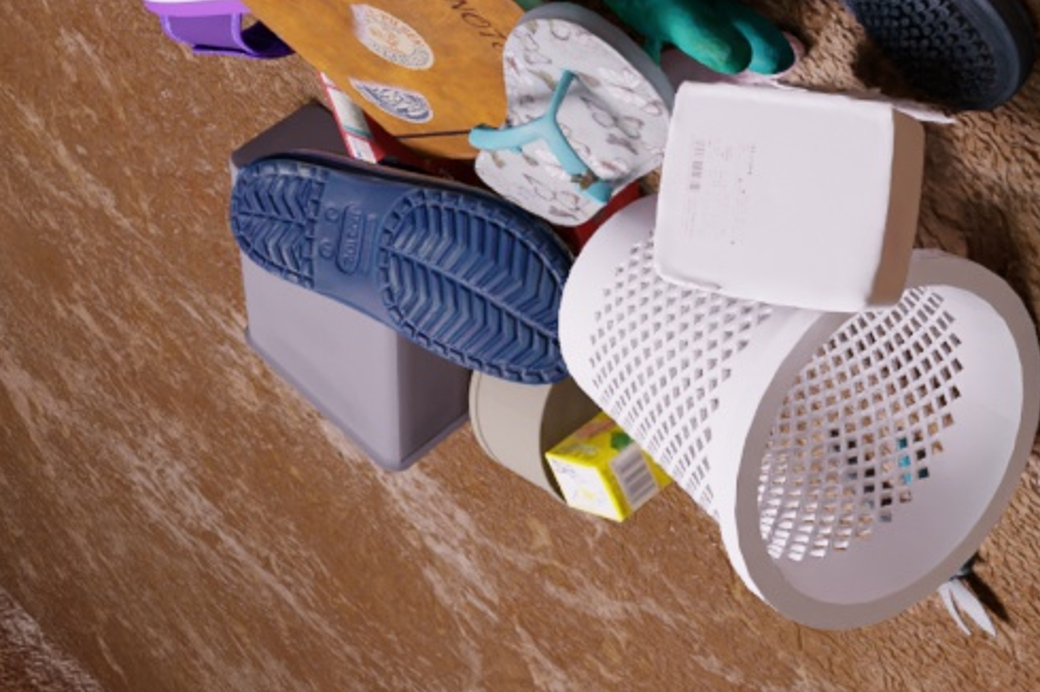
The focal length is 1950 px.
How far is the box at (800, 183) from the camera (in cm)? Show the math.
Endpoints: (660, 177), (918, 217)
Physical size ≈ 12.2 cm
Size in pixels = √((918 - 660)² + (217 - 177)²) = 261 px
Distance from the camera = focal length × physical size / size in pixels = 1950 × 12.2 / 261 = 91.1 cm
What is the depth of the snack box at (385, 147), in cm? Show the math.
Endpoints: (321, 86), (644, 194)
Physical size ≈ 21.8 cm
Size in pixels = √((644 - 321)² + (194 - 86)²) = 341 px
Distance from the camera = focal length × physical size / size in pixels = 1950 × 21.8 / 341 = 124.7 cm
